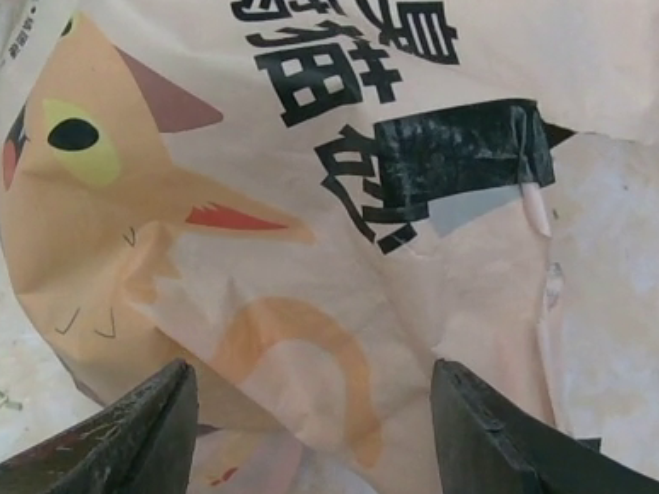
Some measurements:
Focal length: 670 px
> Distance of pixel column 143, row 154 from the lens?
Approx. 14.3 centimetres.
> Roughly how far is pixel column 227, row 239 from pixel column 121, row 96 in the actual scene?
Approx. 3.7 centimetres.
> How far is pixel column 53, row 174 from pixel column 300, row 252?
Approx. 6.0 centimetres.
> Estimate the distance that separates pixel column 477, row 212 and pixel column 143, row 154.
Approx. 7.1 centimetres.
